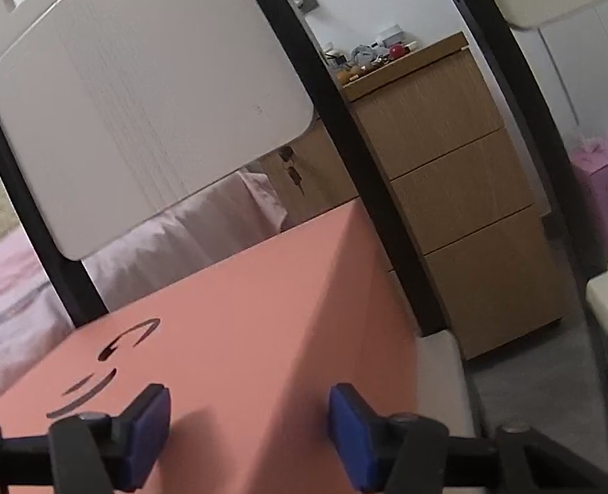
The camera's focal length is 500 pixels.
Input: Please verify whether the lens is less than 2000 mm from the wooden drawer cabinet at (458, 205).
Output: Yes.
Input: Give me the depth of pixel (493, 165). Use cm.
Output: Around 78.3 cm.
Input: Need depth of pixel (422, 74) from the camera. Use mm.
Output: The depth is 748 mm.
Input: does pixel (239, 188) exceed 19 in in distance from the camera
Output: Yes.
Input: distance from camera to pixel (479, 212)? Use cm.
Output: The depth is 81.1 cm.
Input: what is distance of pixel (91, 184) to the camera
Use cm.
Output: Approximately 42.7 cm.
